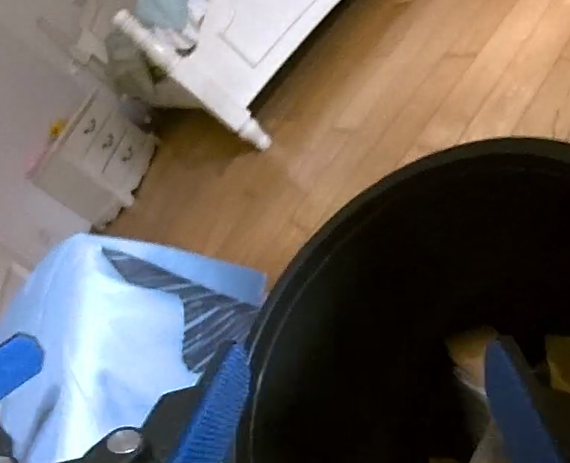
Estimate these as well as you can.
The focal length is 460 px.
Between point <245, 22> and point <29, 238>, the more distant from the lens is point <29, 238>.
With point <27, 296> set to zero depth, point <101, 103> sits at 2266 millimetres.
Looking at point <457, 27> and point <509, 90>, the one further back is point <457, 27>.
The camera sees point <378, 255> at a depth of 316 millimetres.
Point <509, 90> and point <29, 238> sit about 2628 millimetres from each other.
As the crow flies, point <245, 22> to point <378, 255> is 1393 millimetres.
